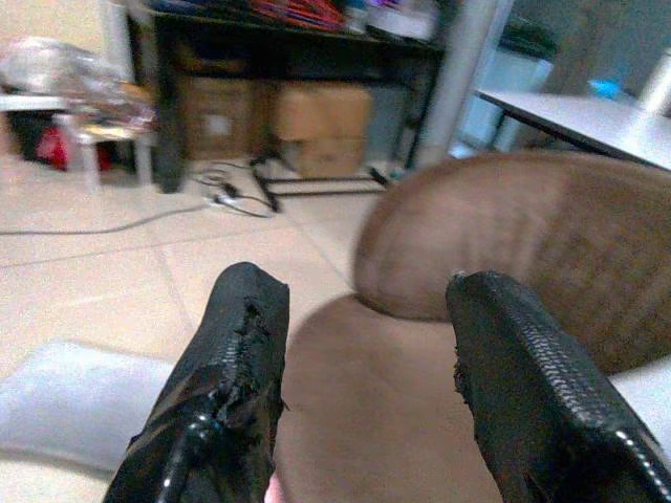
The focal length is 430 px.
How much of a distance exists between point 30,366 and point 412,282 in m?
0.830

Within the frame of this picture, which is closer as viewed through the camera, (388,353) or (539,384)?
(539,384)

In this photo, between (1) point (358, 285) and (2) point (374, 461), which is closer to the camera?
(2) point (374, 461)

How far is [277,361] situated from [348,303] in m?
0.768

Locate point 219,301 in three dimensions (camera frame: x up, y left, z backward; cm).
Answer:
(-1.0, 2.2, -7.7)

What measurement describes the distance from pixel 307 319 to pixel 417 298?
8.30 inches

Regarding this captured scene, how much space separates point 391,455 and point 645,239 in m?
0.523

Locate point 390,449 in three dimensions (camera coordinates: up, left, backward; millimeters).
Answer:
(-267, -70, -568)

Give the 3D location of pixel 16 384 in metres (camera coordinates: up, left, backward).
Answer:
(-0.278, 0.663, -0.875)

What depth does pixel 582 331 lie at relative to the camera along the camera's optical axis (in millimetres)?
717

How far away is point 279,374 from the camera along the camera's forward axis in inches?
3.04

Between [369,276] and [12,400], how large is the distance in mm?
756

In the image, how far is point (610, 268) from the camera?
697 mm

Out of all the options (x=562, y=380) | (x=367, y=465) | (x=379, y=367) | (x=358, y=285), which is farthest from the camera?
(x=358, y=285)

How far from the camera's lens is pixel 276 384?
7.2 cm

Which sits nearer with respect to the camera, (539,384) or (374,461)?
(539,384)

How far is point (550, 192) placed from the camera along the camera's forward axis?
0.761m

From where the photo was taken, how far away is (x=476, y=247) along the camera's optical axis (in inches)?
30.52

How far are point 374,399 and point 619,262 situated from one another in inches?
17.89

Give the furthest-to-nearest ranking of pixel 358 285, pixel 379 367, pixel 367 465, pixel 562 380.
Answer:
pixel 358 285
pixel 379 367
pixel 367 465
pixel 562 380

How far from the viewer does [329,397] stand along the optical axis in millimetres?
629

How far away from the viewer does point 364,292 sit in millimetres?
819

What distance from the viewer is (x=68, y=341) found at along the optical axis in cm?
109.0
